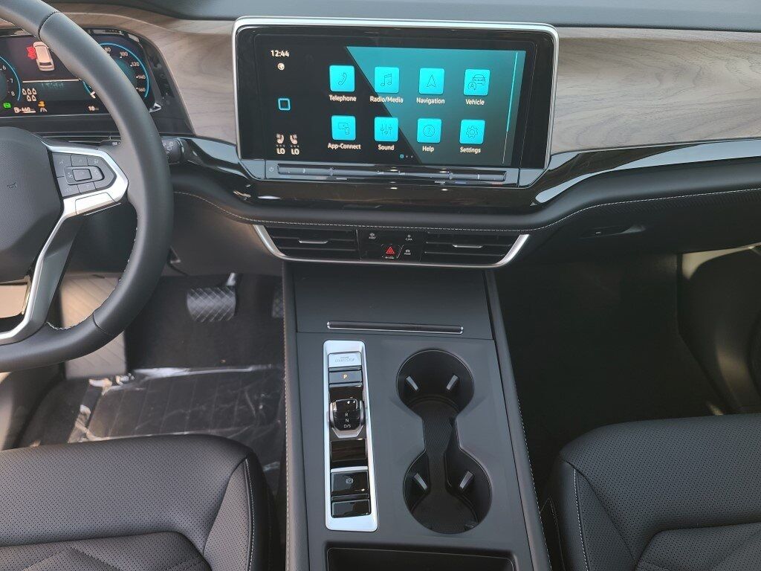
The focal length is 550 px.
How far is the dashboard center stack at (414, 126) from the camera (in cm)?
64.2
